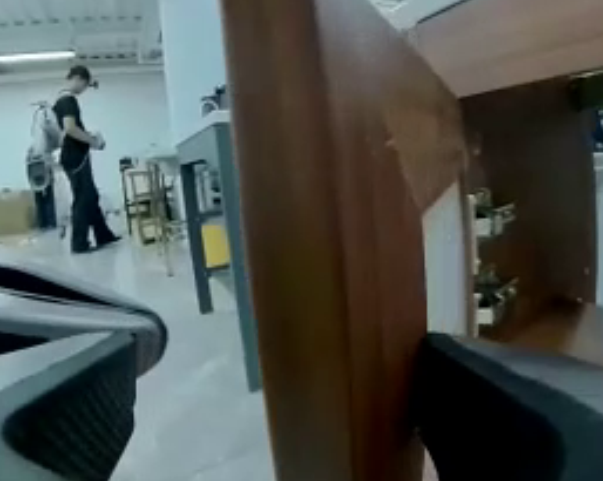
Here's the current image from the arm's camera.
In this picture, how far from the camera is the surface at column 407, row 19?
26 cm

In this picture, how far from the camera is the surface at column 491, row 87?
21 cm

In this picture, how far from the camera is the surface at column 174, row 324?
145 cm

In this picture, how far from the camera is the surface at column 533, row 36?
18 cm

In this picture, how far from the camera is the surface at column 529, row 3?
17 cm

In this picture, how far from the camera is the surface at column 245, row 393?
99 cm

